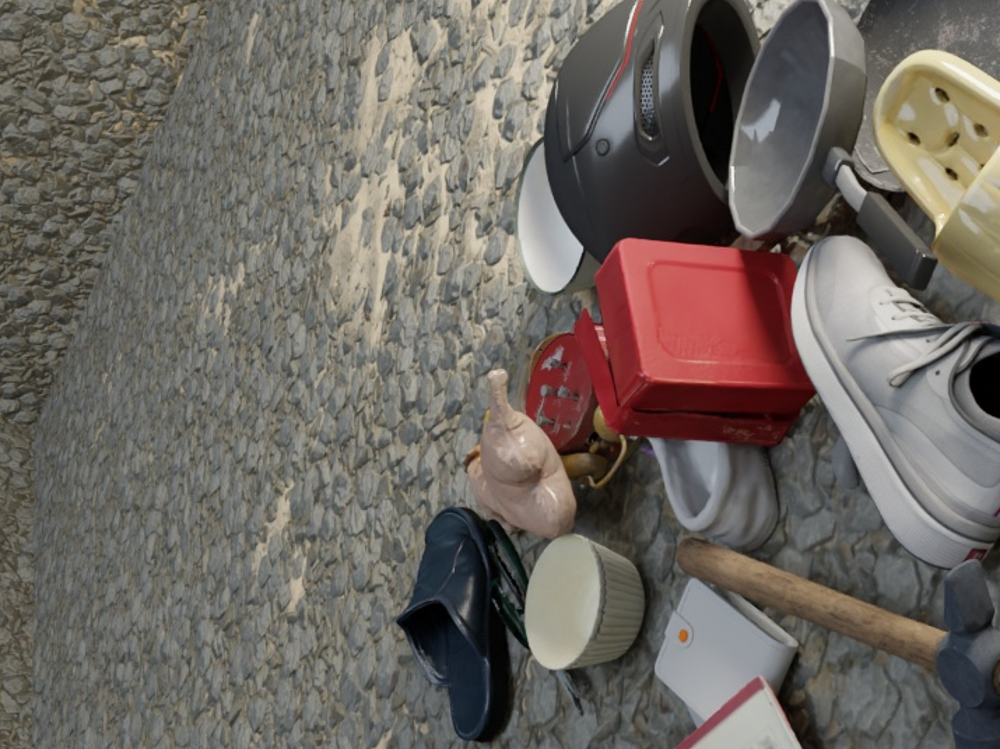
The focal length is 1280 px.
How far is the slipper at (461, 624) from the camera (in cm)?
128.8
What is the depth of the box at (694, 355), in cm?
95.8
